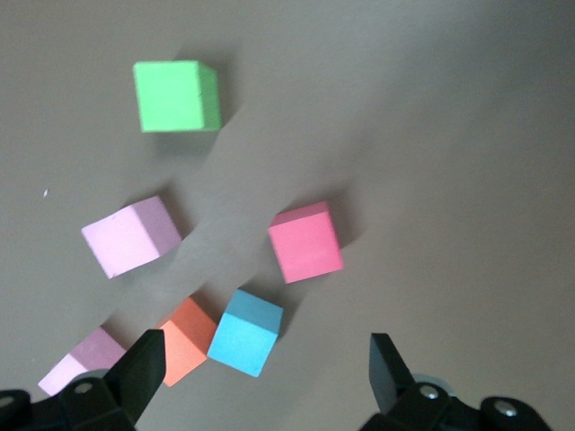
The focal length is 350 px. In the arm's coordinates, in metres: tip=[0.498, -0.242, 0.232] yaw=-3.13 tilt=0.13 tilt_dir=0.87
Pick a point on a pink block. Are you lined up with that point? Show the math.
Pink block: at (302, 233)
Spot straight below the gripper: (295, 248)
Gap right in the image: about 0.006 m
Gap up in the image: about 0.016 m
Image right, in the arm's axes = (cos(yaw), sin(yaw)) = (cos(-3.13), sin(-3.13)) = (-1.000, -0.012)
Image up, in the arm's axes = (-sin(yaw), cos(yaw)) = (0.012, -1.000)
Move = gap right * image right + gap up * image up = 0.006 * (-1.000, -0.012) + 0.016 * (0.012, -1.000) = (-0.006, -0.016) m
New position = tip + move = (0.498, -0.242) + (-0.006, -0.016) = (0.492, -0.258) m
Length of the move = sqrt((-0.006)^2 + (-0.016)^2) = 0.017 m
Lined up (within 0.02 m)? 0.017 < 0.02, so yes
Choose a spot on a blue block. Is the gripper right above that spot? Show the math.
Blue block: at (248, 328)
Spot straight below the gripper: (295, 248)
Gap right in the image: about -0.052 m
Gap up in the image: about -0.087 m
Image right, in the arm's axes = (cos(yaw), sin(yaw)) = (cos(-3.13), sin(-3.13)) = (-1.000, -0.012)
Image up, in the arm's axes = (-sin(yaw), cos(yaw)) = (0.012, -1.000)
Move = gap right * image right + gap up * image up = -0.052 * (-1.000, -0.012) + (-0.087) * (0.012, -1.000) = (0.051, 0.088) m
New position = tip + move = (0.498, -0.242) + (0.051, 0.088) = (0.549, -0.154) m
Length of the move = sqrt(0.051^2 + 0.088^2) = 0.102 m
Lined up (within 0.02 m)? 0.102 >= 0.02, so no
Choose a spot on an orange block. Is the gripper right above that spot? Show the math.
Orange block: at (189, 328)
Spot straight below the gripper: (295, 248)
Gap right in the image: about -0.124 m
Gap up in the image: about -0.100 m
Image right, in the arm's axes = (cos(yaw), sin(yaw)) = (cos(-3.13), sin(-3.13)) = (-1.000, -0.012)
Image up, in the arm's axes = (-sin(yaw), cos(yaw)) = (0.012, -1.000)
Move = gap right * image right + gap up * image up = -0.124 * (-1.000, -0.012) + (-0.100) * (0.012, -1.000) = (0.123, 0.101) m
New position = tip + move = (0.498, -0.242) + (0.123, 0.101) = (0.621, -0.141) m
Length of the move = sqrt(0.123^2 + 0.101^2) = 0.159 m
Lined up (within 0.02 m)? 0.159 >= 0.02, so no
